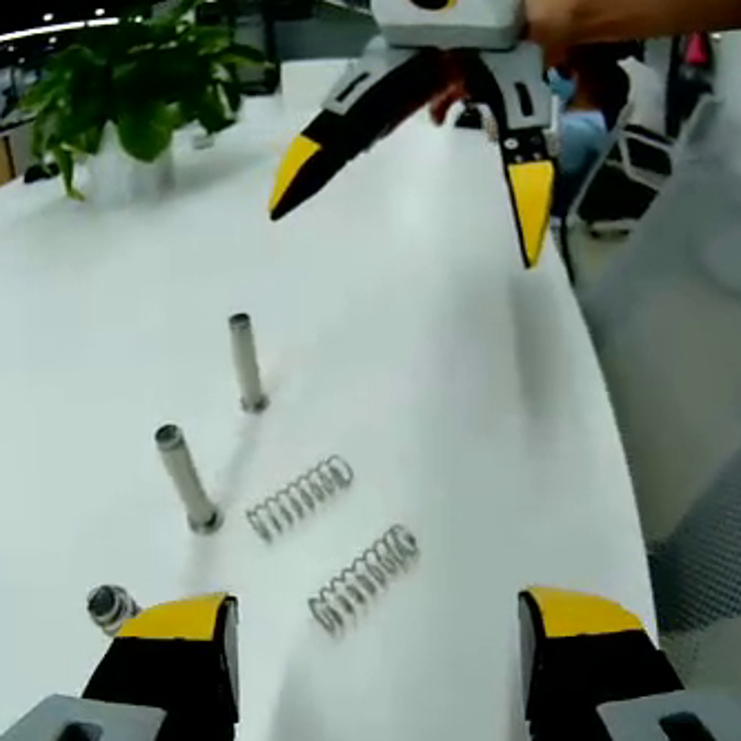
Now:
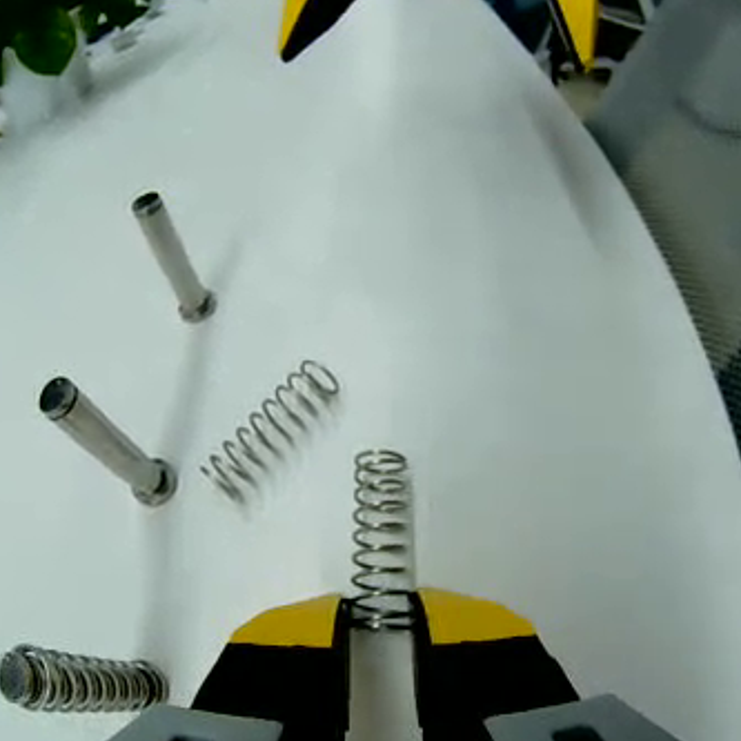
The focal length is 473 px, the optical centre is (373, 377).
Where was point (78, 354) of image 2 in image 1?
[151, 415]
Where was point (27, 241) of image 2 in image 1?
[108, 308]
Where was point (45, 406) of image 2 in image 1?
[158, 439]
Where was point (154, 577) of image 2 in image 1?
[193, 583]
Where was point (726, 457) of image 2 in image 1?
[636, 564]
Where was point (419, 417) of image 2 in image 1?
[406, 508]
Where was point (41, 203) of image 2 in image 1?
[121, 278]
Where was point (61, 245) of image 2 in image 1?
[140, 322]
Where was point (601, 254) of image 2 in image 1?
[565, 410]
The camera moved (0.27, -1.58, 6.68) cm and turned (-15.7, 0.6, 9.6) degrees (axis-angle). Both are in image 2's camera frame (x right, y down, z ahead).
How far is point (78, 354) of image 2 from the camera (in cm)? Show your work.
Same point in image 1: (151, 415)
Lens distortion: too large to triangulate
Estimated depth ≈ 19.1 cm
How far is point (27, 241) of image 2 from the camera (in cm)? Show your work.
Same point in image 1: (108, 308)
Lens distortion: too large to triangulate
Estimated depth ≈ 26.0 cm
